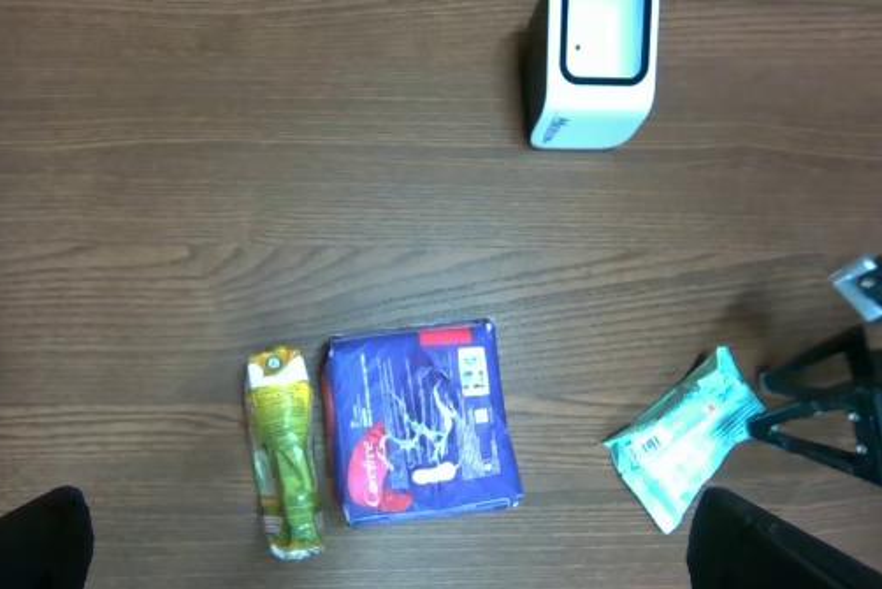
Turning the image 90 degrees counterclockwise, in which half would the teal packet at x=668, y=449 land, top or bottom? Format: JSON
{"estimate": "top"}
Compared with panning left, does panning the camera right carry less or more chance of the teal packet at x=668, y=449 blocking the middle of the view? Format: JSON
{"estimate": "more"}
